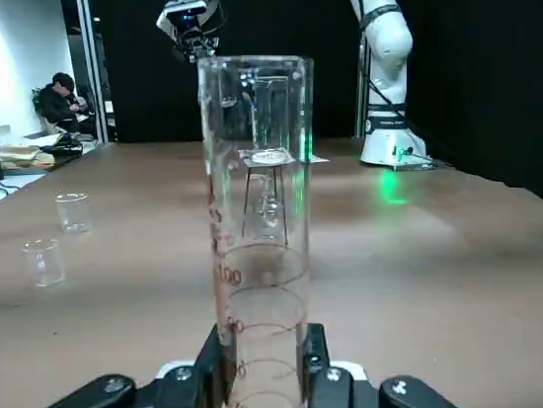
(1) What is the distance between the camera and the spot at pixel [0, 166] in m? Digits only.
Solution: 1.100
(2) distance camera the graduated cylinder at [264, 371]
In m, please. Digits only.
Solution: 0.124
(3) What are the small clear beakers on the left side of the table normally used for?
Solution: Holding or mixing liquids
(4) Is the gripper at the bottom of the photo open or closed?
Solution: The gripper is partly open, with its jaws closed around the object between them.
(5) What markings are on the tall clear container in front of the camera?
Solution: It has reddish-brown graduation lines and numbers printed on it.
